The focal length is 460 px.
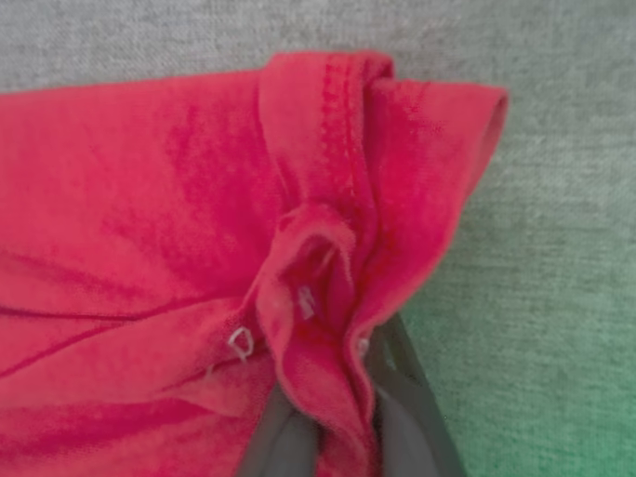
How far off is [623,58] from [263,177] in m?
0.066

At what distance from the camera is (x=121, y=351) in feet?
0.315

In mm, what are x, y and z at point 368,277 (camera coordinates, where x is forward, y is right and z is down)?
(80, 9, 7)

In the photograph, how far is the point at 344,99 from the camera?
0.252 feet

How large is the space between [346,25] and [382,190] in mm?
34

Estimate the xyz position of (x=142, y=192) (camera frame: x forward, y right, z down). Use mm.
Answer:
(96, -36, -9)

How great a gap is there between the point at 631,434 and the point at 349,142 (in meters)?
0.070

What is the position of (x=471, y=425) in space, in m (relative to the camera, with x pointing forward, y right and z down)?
(0.084, 0.028, 0.034)

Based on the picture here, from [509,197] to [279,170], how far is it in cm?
4.1

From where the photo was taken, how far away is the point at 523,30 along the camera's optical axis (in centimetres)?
7.9

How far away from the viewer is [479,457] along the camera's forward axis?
84mm

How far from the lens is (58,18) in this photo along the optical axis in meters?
0.109

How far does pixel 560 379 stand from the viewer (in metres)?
0.079

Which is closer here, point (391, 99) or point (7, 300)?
point (391, 99)

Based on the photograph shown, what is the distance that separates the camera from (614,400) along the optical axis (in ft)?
0.251

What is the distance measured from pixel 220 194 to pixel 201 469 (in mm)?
57

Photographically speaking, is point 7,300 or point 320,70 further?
point 7,300

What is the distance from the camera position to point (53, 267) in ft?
0.341

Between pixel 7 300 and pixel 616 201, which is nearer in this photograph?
pixel 616 201

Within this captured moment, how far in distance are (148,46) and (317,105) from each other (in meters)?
0.048

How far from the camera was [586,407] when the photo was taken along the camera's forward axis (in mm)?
78
